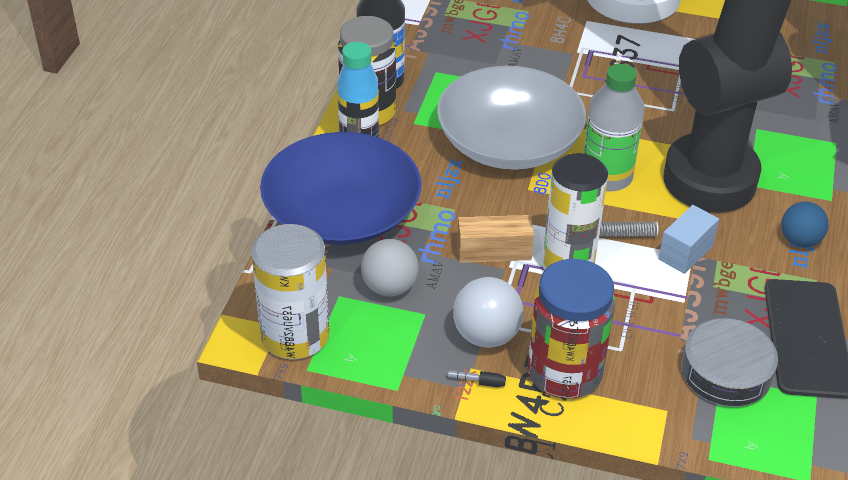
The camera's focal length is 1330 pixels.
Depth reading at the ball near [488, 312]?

It's about 123 cm away.

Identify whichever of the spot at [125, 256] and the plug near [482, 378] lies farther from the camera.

The spot at [125, 256] is more distant.

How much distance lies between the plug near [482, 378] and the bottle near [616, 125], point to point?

Roughly 32 cm in a straight line.

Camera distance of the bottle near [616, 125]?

Approximately 137 cm.

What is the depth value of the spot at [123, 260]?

Roughly 255 cm from the viewpoint.

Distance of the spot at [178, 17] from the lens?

The depth is 312 cm.

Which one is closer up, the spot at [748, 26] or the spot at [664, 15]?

The spot at [748, 26] is in front.

